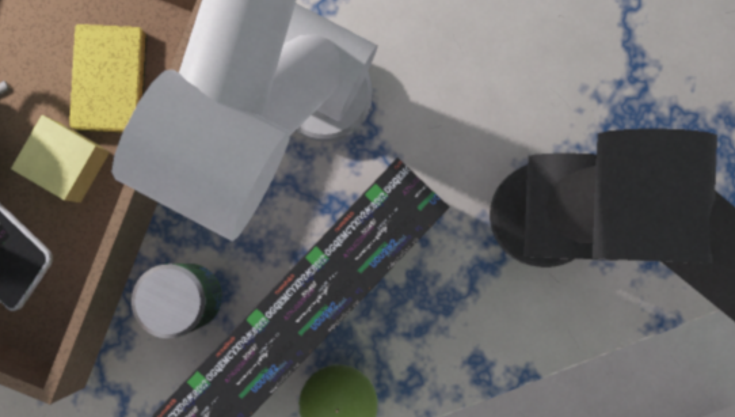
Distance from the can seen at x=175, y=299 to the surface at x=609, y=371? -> 99.8 centimeters
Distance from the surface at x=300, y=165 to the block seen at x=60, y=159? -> 23.3 centimeters
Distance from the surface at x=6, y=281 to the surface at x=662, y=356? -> 113.3 centimeters
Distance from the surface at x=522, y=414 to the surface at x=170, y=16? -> 96.3 centimeters
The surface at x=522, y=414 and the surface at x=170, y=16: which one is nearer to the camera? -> the surface at x=170, y=16
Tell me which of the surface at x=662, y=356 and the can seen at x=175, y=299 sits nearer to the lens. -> the can seen at x=175, y=299
